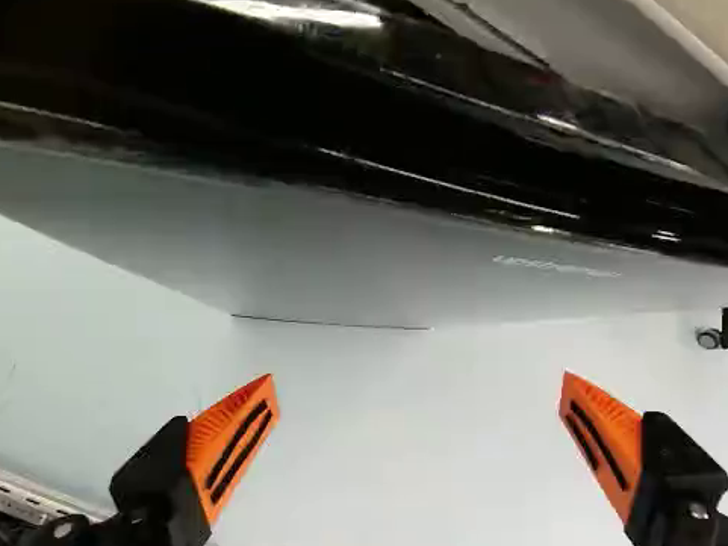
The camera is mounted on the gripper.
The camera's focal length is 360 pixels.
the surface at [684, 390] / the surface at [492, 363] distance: 0.786 metres
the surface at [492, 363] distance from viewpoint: 0.943 metres
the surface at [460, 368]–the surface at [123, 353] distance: 0.751 metres
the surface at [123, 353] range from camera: 0.782 metres
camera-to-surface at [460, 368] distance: 0.921 metres
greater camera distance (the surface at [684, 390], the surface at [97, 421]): The surface at [684, 390]
